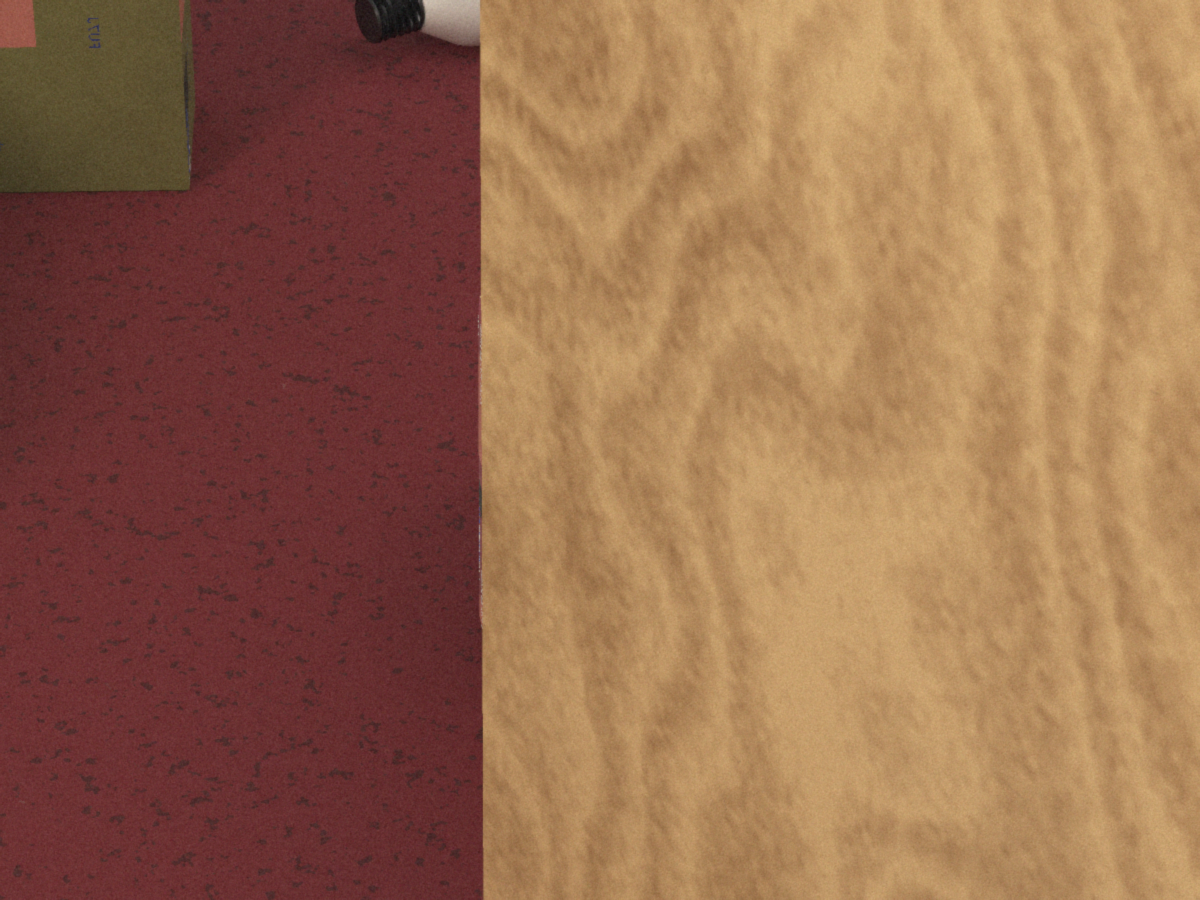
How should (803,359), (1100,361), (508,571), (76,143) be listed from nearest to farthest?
(1100,361), (803,359), (508,571), (76,143)

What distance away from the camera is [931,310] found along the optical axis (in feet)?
1.578

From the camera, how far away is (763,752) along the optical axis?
555 mm

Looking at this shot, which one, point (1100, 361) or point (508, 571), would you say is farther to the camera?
point (508, 571)

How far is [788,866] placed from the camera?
56.0 cm

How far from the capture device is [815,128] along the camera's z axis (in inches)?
19.29

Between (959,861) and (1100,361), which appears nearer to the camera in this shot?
(1100,361)

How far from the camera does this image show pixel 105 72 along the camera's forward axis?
85.5 cm

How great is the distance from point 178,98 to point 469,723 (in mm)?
188

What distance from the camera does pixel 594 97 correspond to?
1.755 feet

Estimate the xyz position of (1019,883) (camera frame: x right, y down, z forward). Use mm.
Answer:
(53, 55, 508)

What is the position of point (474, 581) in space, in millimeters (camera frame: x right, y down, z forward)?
(-24, 25, 769)

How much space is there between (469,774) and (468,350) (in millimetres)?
131

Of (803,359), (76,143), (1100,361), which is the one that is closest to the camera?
(1100,361)

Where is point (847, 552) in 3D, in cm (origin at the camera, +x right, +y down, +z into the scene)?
(3.2, 1.3, 51.7)

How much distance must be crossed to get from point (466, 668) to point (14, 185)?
0.187 m

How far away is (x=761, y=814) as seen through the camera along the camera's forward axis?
1.843 feet

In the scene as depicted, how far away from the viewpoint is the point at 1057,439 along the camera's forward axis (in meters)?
0.467

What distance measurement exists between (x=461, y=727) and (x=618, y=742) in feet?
0.473

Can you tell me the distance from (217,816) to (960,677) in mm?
242

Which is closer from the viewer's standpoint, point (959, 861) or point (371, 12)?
point (959, 861)

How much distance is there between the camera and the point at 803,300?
50.6 cm

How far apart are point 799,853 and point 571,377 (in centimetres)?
7.4
